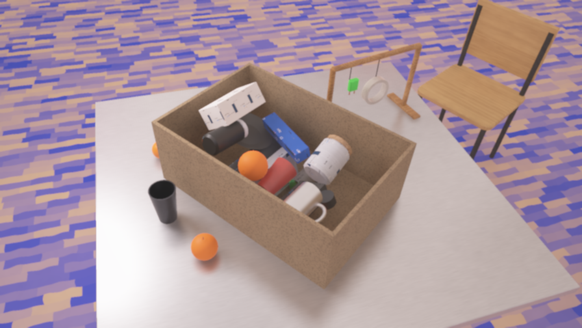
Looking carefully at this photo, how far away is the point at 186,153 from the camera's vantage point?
3.926 feet

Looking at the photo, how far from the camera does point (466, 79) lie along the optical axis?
8.204ft

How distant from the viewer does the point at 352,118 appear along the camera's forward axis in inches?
50.95

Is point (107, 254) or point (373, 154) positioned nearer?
point (107, 254)

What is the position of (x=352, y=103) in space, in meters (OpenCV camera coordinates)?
(0.231, -0.228, 1.693)

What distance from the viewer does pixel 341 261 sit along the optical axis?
1.137 m

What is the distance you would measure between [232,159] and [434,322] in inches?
29.72

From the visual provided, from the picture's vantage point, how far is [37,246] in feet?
7.030

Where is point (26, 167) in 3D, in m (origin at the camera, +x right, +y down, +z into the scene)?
(-1.471, 0.020, 2.508)

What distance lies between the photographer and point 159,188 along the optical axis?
48.36 inches

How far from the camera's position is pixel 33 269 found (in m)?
2.055

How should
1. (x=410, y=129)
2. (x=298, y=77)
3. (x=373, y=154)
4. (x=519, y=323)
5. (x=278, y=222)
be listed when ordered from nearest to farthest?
(x=278, y=222) → (x=373, y=154) → (x=410, y=129) → (x=298, y=77) → (x=519, y=323)

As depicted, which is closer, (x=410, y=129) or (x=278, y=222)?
(x=278, y=222)

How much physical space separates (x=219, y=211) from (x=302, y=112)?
1.330 ft

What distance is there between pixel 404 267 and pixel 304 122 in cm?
53.8

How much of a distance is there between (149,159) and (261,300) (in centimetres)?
61.1

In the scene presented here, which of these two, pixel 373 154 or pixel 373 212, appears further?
pixel 373 154

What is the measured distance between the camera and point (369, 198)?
1.074 metres

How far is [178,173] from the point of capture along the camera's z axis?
1.293m

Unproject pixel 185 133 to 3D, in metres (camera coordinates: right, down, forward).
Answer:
(-0.316, -0.092, 1.348)

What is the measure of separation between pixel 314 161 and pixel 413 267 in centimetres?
38.4

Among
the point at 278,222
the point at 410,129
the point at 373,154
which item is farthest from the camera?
the point at 410,129

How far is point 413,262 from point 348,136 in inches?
15.86
